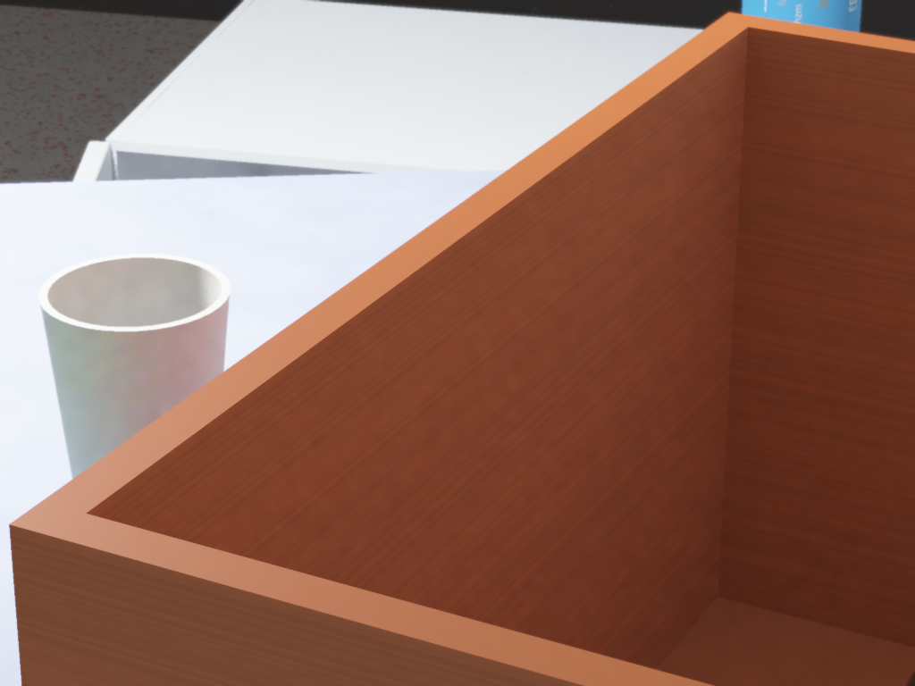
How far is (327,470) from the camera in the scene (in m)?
0.651

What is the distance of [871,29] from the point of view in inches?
159.46

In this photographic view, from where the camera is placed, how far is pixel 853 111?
0.851 m

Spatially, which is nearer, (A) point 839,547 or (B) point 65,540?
(B) point 65,540

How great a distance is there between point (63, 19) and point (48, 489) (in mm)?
3361

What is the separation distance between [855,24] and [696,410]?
0.925m

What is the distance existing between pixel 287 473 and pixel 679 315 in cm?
25.3

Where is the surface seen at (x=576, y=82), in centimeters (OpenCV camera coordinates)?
(8.4, -18.3, 182.6)

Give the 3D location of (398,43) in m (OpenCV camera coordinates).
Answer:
(-0.043, -0.219, 1.903)

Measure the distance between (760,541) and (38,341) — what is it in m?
0.375

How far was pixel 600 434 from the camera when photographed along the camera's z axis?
0.812 meters

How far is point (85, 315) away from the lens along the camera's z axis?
3.203 feet

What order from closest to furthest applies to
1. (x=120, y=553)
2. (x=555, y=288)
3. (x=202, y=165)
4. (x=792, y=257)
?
1. (x=120, y=553)
2. (x=555, y=288)
3. (x=792, y=257)
4. (x=202, y=165)

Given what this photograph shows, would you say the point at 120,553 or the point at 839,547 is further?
the point at 839,547

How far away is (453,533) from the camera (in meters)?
0.727

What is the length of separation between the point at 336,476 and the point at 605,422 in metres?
0.176

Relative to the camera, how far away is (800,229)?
876 millimetres

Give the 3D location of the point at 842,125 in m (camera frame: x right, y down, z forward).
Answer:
(0.126, -0.071, 0.855)

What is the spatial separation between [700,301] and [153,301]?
22.7 centimetres

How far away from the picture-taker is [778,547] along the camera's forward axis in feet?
3.045

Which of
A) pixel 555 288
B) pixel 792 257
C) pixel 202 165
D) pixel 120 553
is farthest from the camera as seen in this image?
pixel 202 165

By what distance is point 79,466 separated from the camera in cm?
96.0

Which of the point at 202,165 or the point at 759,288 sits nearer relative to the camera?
the point at 759,288
